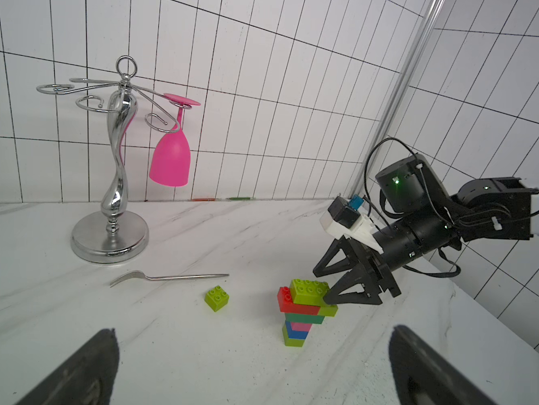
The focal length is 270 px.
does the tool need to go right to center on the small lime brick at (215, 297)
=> No.
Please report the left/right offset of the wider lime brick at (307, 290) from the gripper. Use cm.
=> Right 9.5 centimetres.
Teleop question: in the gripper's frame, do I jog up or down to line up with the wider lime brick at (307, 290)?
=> Down.
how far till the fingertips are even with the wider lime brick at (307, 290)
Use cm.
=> 24.8 centimetres.
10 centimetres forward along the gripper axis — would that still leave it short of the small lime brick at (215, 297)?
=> Yes.
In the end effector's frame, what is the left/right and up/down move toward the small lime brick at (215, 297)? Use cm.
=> Left 5.5 centimetres and down 30.0 centimetres.
